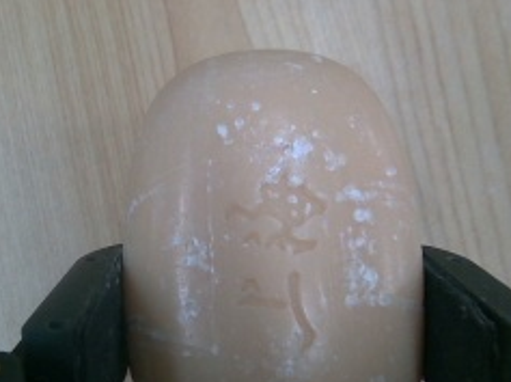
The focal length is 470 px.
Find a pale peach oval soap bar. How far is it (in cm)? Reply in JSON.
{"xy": [274, 273], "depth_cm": 7.5}
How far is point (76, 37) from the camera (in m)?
0.132
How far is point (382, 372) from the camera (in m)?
0.077
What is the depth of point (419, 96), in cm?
12.8
